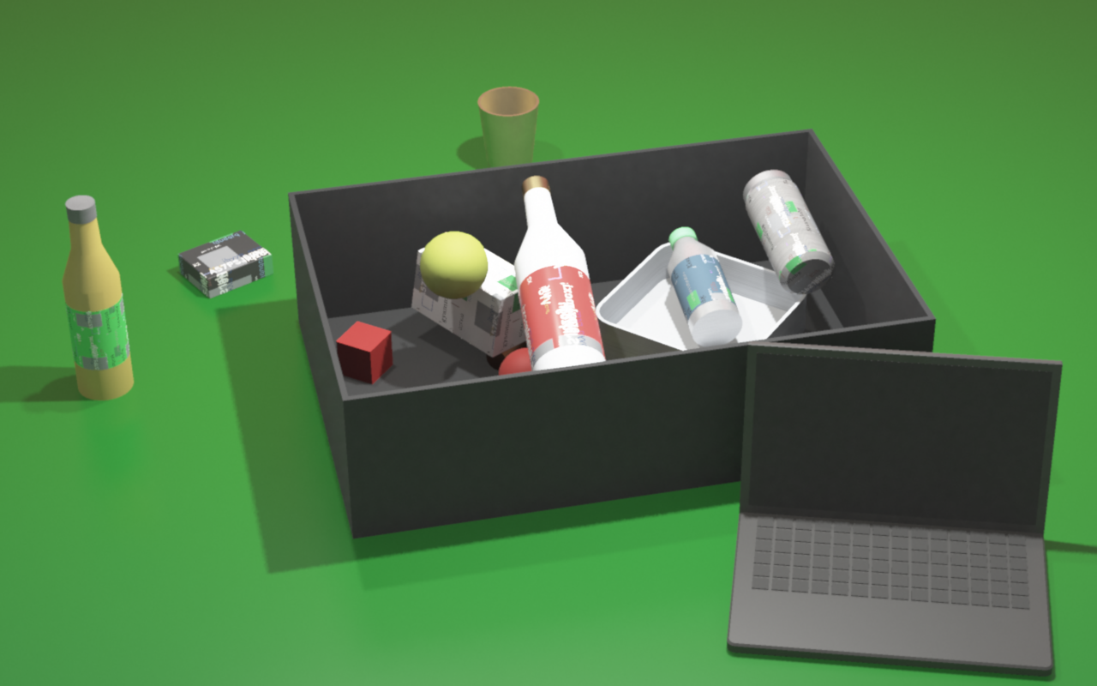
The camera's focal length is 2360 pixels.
the bottle at x=94, y=309 grasp width (feet):
0.2
the box at x=225, y=263 real width (feet):
0.3
the bottle at x=94, y=309 depth from viewpoint (feet):
8.2
the box at x=225, y=263 depth estimate (feet):
9.0
